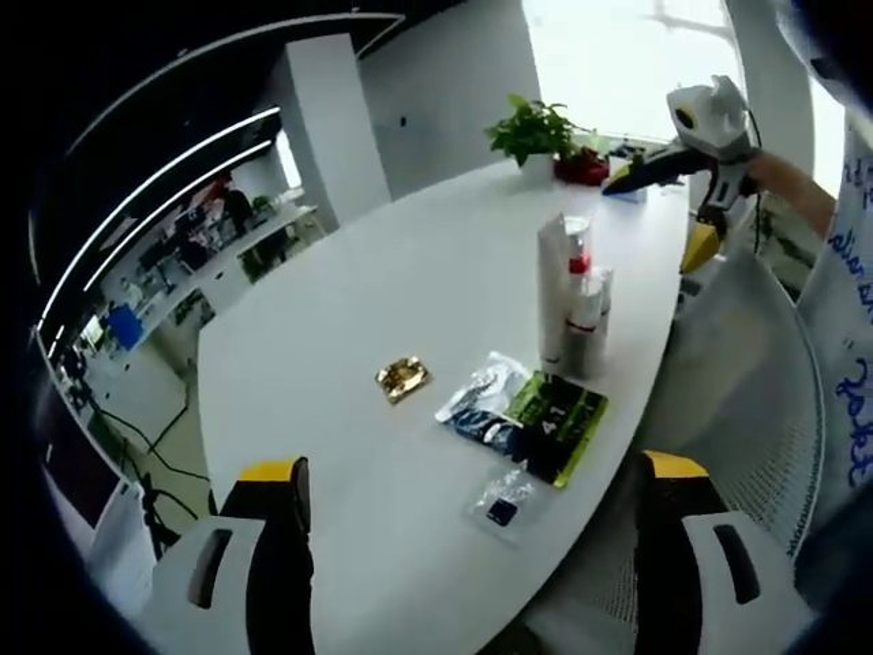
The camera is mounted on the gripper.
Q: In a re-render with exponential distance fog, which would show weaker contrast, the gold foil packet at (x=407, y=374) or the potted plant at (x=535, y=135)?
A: the potted plant
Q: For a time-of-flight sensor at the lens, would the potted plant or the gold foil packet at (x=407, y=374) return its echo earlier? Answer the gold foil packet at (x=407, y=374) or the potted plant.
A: the gold foil packet
